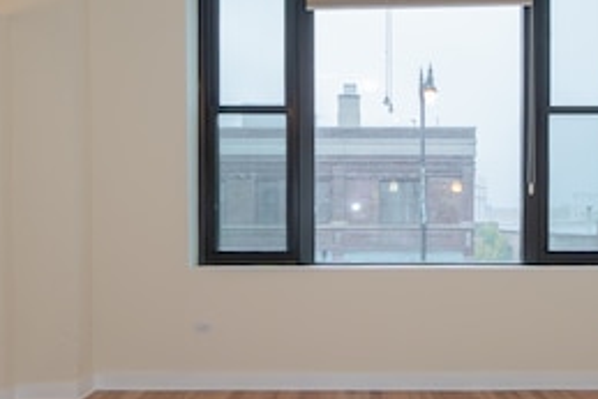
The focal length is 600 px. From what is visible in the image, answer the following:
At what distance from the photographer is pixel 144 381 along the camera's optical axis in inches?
157

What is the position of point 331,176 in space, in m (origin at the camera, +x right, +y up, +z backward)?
(0.25, 0.17, -4.15)

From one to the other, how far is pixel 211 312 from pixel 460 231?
1.75m

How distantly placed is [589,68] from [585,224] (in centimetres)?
109

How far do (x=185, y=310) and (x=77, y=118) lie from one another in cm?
137

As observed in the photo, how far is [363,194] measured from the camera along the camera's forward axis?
4.14m

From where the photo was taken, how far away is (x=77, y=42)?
3.84 m

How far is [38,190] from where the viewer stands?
3.85m

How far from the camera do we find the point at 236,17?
4166 mm

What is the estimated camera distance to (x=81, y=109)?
3.93 meters

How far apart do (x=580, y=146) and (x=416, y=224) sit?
1.26m

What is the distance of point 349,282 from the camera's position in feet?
12.7

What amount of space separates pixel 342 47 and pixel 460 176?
1.22 meters

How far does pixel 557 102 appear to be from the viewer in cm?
391

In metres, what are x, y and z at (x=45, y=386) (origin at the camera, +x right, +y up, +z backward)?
(-1.48, -1.11, -3.85)

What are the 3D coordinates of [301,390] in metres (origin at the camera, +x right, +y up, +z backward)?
(0.05, -1.20, -3.86)

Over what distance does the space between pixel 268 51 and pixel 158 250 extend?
1518 mm

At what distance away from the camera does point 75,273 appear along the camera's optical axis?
3.84 metres
